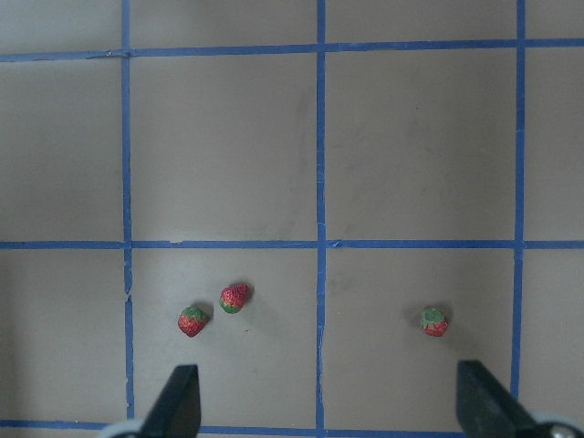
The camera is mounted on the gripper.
### left or right of the jaws: the small red strawberry near x=193, y=318
Tell me briefly.
Left for the small red strawberry near x=193, y=318.

### How far ahead of the fingertips, along the approach axis, is the small red strawberry near x=193, y=318? I need it in mm. Tell me briefly.
Something like 337 mm.

